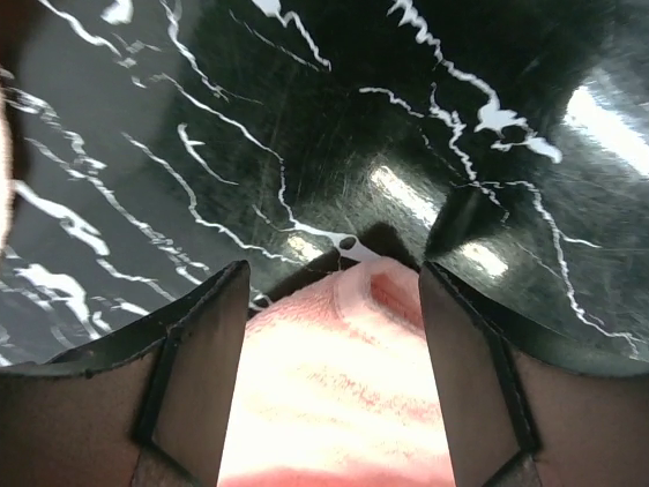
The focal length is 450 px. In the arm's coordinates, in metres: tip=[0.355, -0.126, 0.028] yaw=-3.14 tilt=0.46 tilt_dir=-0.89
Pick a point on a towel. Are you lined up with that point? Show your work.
Towel: at (335, 406)
Where the gripper would land: (347, 246)
Offset right in the picture ≈ -0.002 m
Offset up in the picture ≈ -0.079 m
Picture right, in the arm's axes = (cos(yaw), sin(yaw)) = (cos(-3.14), sin(-3.14)) = (-1.000, -0.002)
Picture up, in the arm's axes = (-sin(yaw), cos(yaw)) = (0.002, -1.000)
Move = offset right * picture right + offset up * picture up = -0.002 * (-1.000, -0.002) + (-0.079) * (0.002, -1.000) = (0.002, 0.079) m
Goal = tip + move = (0.355, -0.126) + (0.002, 0.079) = (0.357, -0.047) m
Distance to move = sqrt(0.002^2 + 0.079^2) = 0.079 m
Lined up (within 0.02 m)? 0.079 >= 0.02, so no
